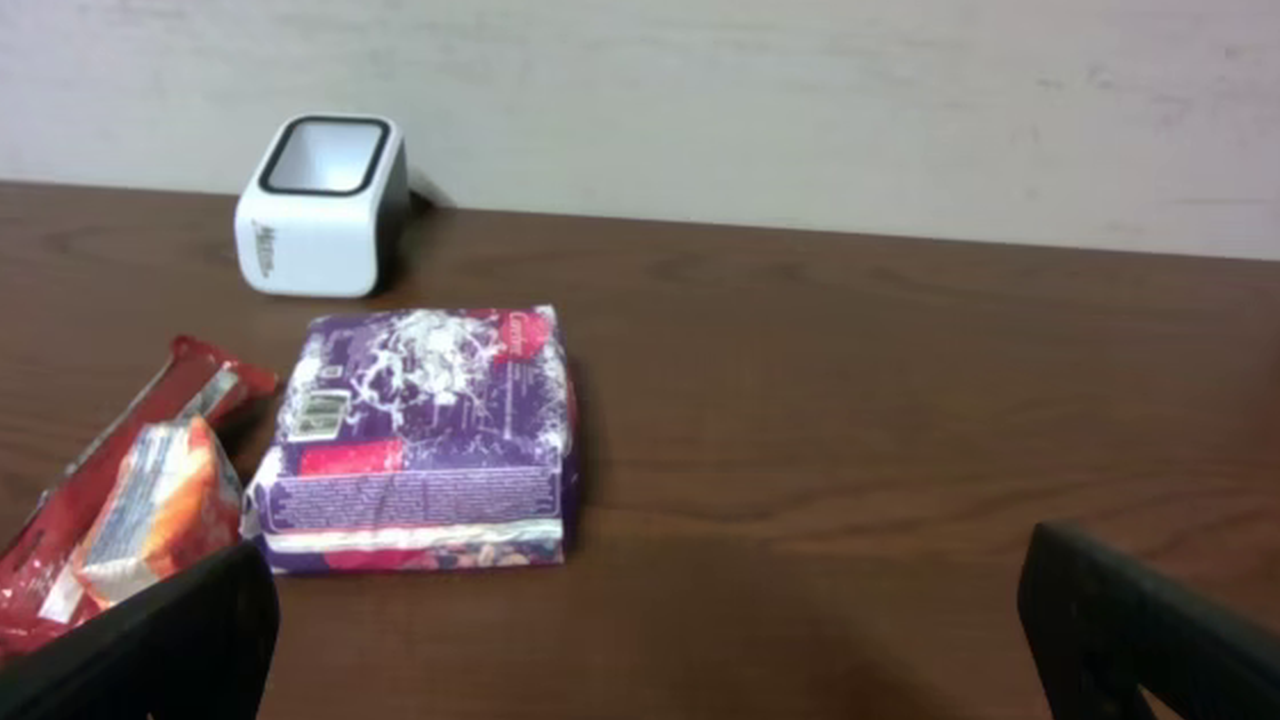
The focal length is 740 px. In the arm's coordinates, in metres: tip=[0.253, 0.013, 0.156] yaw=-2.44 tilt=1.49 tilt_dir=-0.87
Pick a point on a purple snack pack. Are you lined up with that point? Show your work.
Purple snack pack: at (414, 481)
Where the gripper would land if it went straight down: below the picture
Offset right in the picture ~ -0.077 m
Offset up in the picture ~ 0.143 m
Picture right, in the arm's axes = (cos(yaw), sin(yaw)) = (cos(-2.44), sin(-2.44)) = (-0.764, -0.645)
Picture up, in the arm's axes = (-sin(yaw), cos(yaw)) = (0.645, -0.764)
Move = offset right * picture right + offset up * picture up = -0.077 * (-0.764, -0.645) + 0.143 * (0.645, -0.764) = (0.151, -0.060) m
Target = tip + move = (0.253, 0.013) + (0.151, -0.060) = (0.404, -0.047) m
Length of the move = sqrt(0.151**2 + (-0.060)**2) = 0.162 m
Lined up (within 0.02 m)? 0.162 >= 0.02, so no
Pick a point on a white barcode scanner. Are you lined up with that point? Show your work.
White barcode scanner: at (323, 202)
Where the gripper would land if it went straight down: below the picture
Offset right in the picture ~ -0.192 m
Offset up in the picture ~ 0.368 m
Picture right, in the arm's axes = (cos(yaw), sin(yaw)) = (cos(-2.44), sin(-2.44)) = (-0.764, -0.645)
Picture up, in the arm's axes = (-sin(yaw), cos(yaw)) = (0.645, -0.764)
Move = offset right * picture right + offset up * picture up = -0.192 * (-0.764, -0.645) + 0.368 * (0.645, -0.764) = (0.384, -0.157) m
Target = tip + move = (0.253, 0.013) + (0.384, -0.157) = (0.637, -0.144) m
Length of the move = sqrt(0.384**2 + (-0.157)**2) = 0.415 m
Lined up (within 0.02 m)? 0.415 >= 0.02, so no
